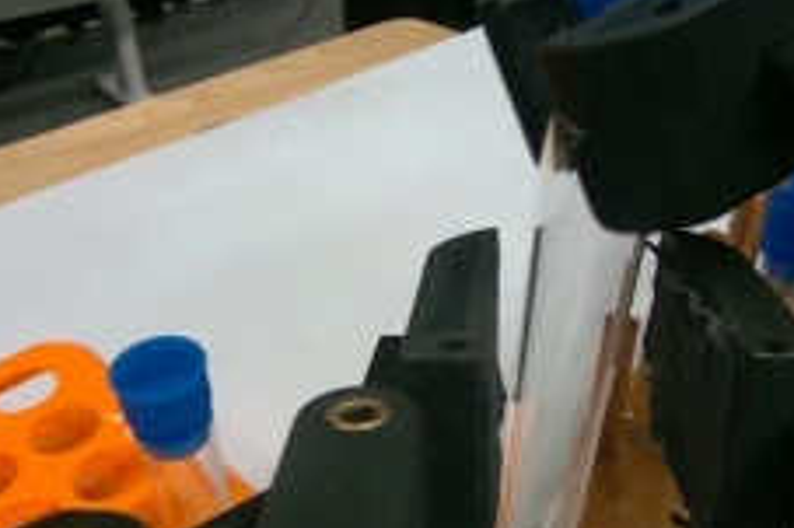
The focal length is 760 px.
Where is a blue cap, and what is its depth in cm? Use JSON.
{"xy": [159, 368], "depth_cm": 13.5}
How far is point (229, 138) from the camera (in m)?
0.44
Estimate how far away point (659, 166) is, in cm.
7.4
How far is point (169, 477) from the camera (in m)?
0.14
